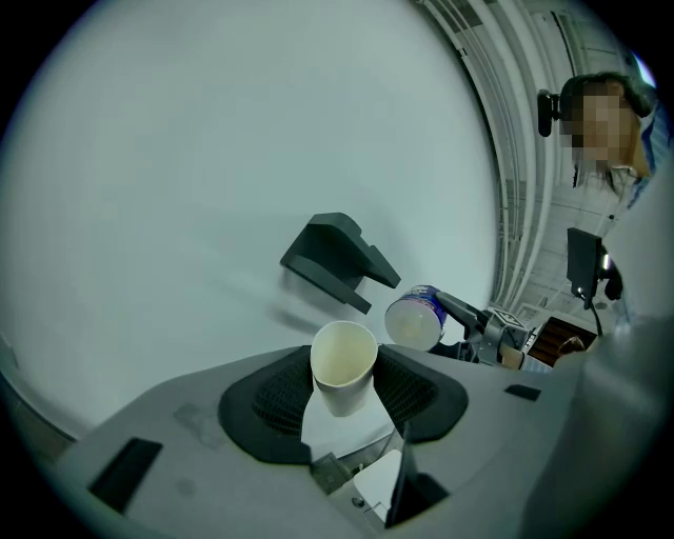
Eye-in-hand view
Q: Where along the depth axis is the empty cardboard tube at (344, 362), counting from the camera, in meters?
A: 0.108 m
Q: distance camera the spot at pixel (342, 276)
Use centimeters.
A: 31.7 cm
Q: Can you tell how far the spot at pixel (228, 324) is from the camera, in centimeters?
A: 21.9 cm
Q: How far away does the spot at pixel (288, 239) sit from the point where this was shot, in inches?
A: 9.5 in
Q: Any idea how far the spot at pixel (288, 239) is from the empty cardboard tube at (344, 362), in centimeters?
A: 19.7 cm
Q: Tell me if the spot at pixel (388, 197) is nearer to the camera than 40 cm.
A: Yes
